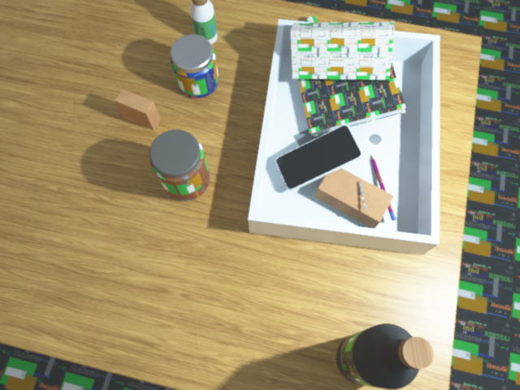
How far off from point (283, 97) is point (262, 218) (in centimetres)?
28.0

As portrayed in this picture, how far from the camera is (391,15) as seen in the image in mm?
1949

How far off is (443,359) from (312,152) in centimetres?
39.6

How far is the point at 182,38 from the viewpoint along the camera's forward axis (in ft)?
2.761

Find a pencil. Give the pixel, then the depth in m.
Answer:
(382, 186), 0.819 m

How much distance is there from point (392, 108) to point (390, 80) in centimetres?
5.7

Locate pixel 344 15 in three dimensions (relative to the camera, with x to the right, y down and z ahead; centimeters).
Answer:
(17.6, -37.7, 97.6)

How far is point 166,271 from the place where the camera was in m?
0.790

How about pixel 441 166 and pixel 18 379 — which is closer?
pixel 441 166

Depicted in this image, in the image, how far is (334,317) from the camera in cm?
76.1

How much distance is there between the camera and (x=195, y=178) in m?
0.760

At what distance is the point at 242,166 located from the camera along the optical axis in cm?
85.7

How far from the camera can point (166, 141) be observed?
2.445 feet

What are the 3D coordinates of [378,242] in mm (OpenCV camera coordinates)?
(193, 78, 762)

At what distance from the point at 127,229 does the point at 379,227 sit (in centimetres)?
44.0

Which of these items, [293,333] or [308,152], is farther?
[308,152]

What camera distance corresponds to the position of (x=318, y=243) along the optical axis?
31.69 inches

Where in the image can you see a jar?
[194,66]

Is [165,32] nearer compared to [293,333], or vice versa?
[293,333]
